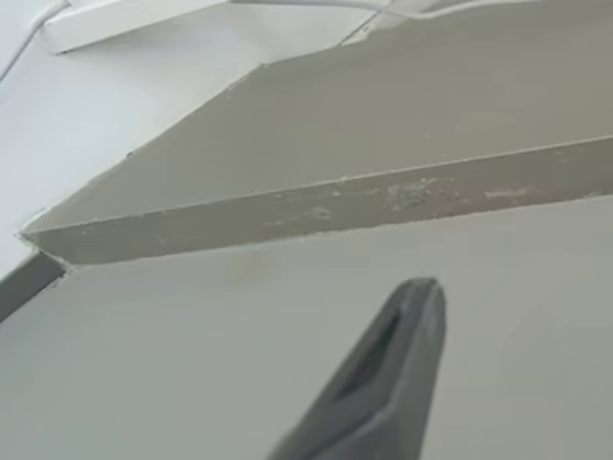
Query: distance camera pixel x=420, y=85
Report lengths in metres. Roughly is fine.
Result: 0.82 metres
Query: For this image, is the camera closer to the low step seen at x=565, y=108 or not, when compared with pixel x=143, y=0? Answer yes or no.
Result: yes
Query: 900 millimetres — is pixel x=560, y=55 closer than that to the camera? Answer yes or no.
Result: yes
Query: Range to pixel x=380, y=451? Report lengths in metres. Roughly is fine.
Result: 0.08 metres
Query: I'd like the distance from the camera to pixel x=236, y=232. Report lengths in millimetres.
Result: 928 millimetres
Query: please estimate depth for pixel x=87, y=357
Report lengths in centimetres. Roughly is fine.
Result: 98 centimetres
